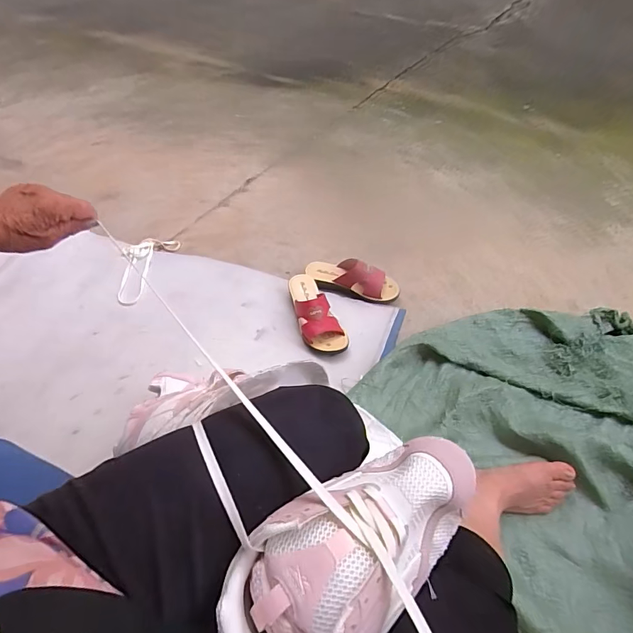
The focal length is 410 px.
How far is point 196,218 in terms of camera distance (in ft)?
3.947

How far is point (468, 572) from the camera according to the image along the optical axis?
0.360 metres

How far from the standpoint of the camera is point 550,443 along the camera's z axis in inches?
27.43

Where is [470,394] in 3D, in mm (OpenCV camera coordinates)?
(287, 146, 768)

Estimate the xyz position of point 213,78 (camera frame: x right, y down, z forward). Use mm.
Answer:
(-504, -1162, 2013)

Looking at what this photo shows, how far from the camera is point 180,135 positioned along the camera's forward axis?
1553 millimetres

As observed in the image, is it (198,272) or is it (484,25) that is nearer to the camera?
(198,272)

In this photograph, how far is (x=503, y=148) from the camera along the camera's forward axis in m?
1.384

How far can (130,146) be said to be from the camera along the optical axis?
1490mm

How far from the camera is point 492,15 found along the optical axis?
7.444 ft

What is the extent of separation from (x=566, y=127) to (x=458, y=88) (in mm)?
431

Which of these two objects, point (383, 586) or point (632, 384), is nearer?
point (383, 586)

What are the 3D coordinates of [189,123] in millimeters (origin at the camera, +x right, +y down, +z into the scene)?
(-498, -760, 1622)

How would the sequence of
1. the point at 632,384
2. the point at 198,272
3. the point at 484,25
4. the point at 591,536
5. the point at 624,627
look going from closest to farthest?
the point at 624,627 < the point at 591,536 < the point at 632,384 < the point at 198,272 < the point at 484,25

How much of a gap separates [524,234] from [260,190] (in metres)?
0.772

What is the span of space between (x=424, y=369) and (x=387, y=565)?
58.9 centimetres

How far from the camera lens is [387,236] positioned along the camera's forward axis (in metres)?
1.063

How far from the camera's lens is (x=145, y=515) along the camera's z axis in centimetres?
32.5

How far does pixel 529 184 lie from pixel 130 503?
4.471 ft

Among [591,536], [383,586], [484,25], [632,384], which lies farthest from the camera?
[484,25]

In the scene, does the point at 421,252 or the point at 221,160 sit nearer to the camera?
the point at 421,252

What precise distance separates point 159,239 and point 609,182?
4.464ft

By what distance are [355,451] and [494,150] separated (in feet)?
4.317
